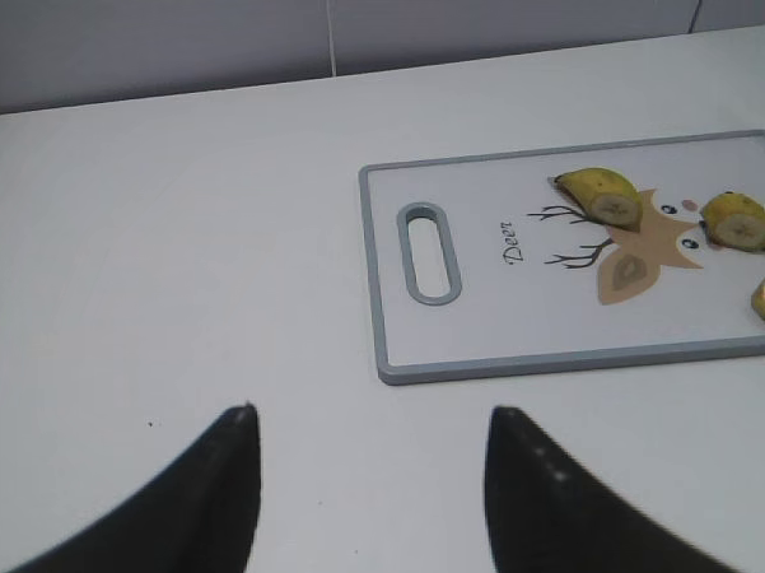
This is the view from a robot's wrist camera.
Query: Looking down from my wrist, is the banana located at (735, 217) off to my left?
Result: No
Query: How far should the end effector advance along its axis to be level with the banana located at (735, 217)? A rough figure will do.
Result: 34cm
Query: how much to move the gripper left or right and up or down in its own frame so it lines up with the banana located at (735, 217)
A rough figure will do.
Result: 26cm to the right / 4cm down
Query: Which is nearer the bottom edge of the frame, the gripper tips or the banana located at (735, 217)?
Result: The gripper tips
